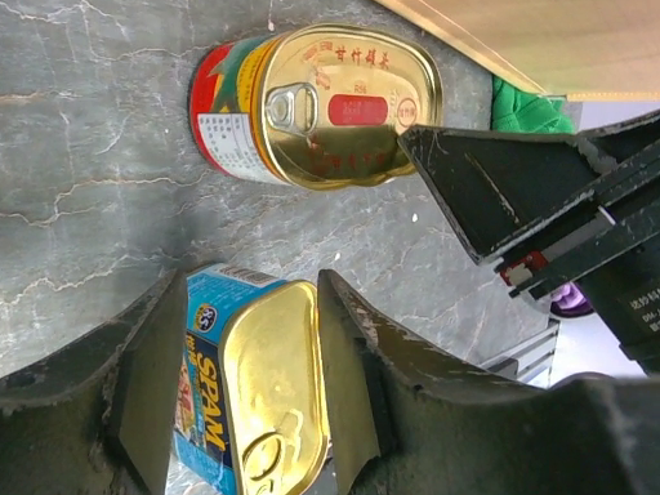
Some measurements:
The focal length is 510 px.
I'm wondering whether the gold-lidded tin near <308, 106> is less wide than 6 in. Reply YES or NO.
YES
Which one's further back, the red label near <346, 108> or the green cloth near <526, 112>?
The green cloth
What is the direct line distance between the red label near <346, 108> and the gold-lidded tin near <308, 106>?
~0.027 m
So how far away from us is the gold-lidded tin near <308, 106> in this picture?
~0.199 m
